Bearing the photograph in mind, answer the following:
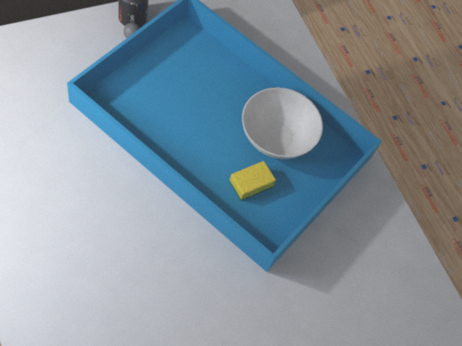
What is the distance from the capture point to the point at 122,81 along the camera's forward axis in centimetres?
163.4

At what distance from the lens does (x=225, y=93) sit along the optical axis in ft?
5.45

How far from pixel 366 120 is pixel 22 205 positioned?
55.00 inches

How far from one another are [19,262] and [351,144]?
2.615ft

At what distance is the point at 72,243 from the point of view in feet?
4.68

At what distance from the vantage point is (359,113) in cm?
247.9

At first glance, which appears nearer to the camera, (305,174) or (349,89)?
(305,174)

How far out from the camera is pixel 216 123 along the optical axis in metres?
1.62

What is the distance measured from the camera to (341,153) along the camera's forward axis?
1626mm

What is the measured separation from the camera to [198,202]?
146.6cm

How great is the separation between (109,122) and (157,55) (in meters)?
0.27

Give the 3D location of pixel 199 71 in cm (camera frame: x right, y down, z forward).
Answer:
(-7.7, -24.9, 168.2)

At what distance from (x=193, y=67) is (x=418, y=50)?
129.5 cm

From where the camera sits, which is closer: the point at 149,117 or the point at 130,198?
the point at 130,198

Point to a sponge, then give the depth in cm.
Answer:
(252, 180), 151.8 cm

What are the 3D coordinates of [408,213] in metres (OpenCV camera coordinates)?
(0.406, 0.092, 1.578)

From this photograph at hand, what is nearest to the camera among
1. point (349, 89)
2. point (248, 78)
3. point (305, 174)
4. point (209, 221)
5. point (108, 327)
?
point (108, 327)

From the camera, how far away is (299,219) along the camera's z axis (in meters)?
1.53
